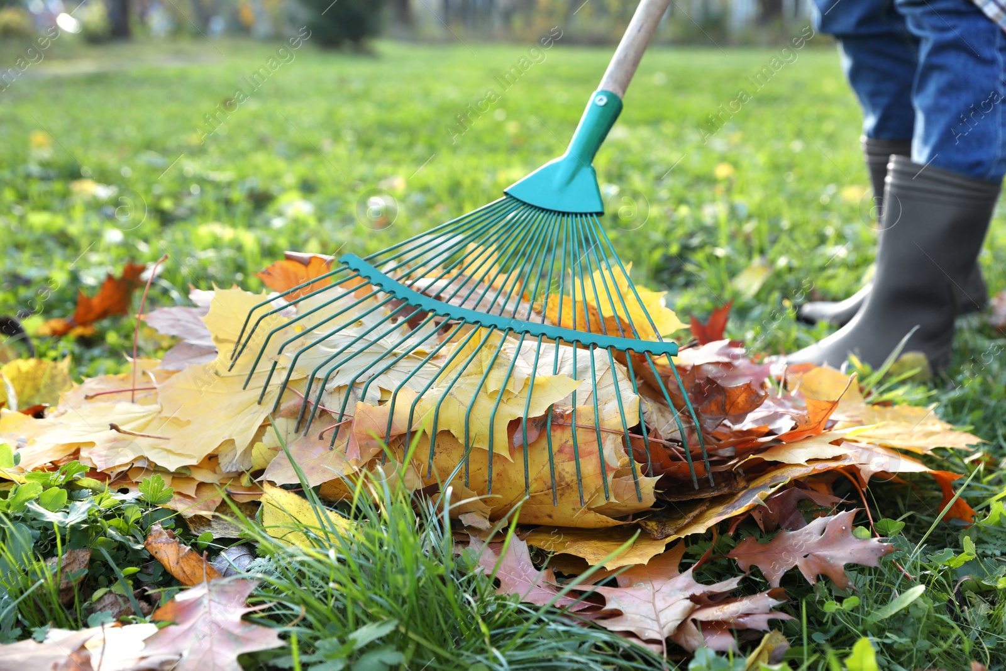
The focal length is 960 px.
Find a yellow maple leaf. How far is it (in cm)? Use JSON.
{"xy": [598, 544], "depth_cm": 76.7}
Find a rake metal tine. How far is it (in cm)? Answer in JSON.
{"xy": [576, 349], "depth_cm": 83.3}
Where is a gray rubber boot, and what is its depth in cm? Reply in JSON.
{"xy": [855, 301], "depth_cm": 124.2}
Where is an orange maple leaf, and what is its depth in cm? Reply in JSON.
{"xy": [99, 304], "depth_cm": 121.0}
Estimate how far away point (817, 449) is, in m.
0.800
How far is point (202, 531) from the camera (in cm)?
77.7
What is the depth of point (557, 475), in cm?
78.2
